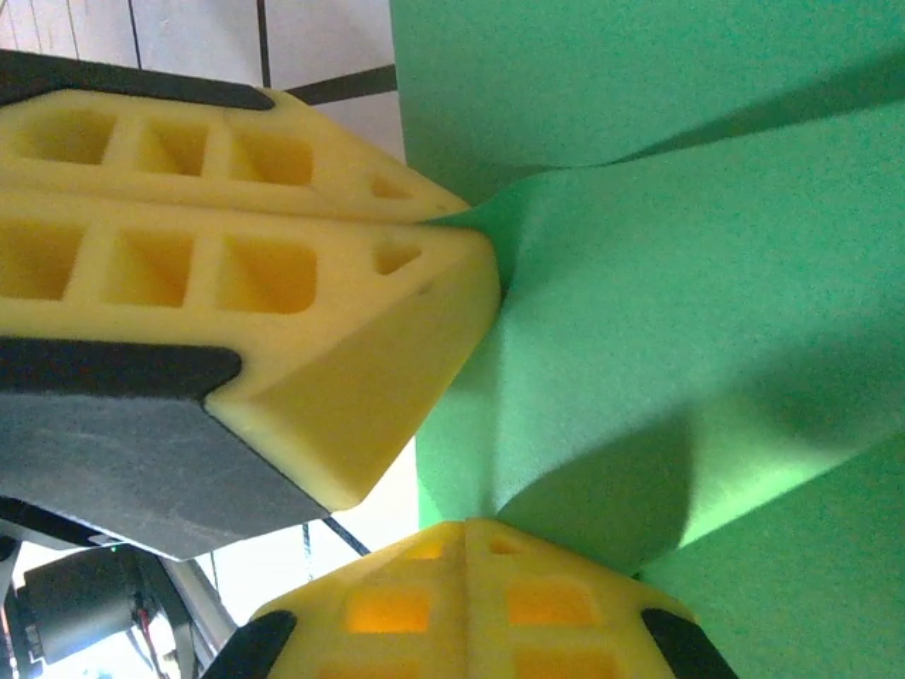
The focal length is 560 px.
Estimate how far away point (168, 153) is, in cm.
7.5
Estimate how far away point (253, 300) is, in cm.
6.7
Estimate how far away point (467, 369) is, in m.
0.09
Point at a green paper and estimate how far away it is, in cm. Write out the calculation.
Position in the image: (693, 352)
Edge pixels: (633, 163), (706, 534)
Apparent size = sqrt((706 - 633)**2 + (534 - 163)**2) = 378 px
Real size ~ 4.3 cm
Distance = focal length * real size / apparent size = 560 * 4.3 / 378 = 6.4 cm
